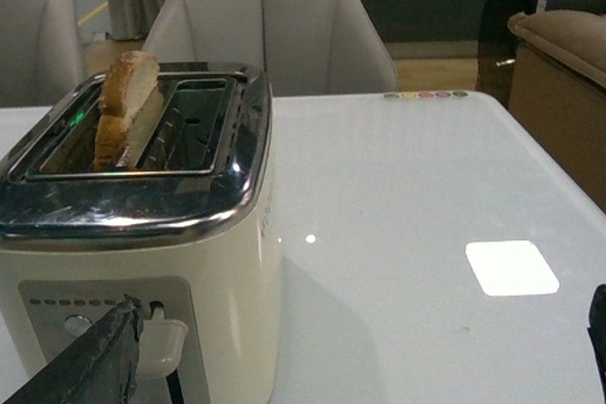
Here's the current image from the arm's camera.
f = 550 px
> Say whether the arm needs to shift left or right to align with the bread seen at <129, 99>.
Left.
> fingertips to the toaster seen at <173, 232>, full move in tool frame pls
66 mm left, then 78 mm down, then 132 mm forward.
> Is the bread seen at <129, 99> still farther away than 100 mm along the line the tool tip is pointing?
Yes.
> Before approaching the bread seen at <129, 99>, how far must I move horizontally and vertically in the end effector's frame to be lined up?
114 mm left, then 57 mm down.
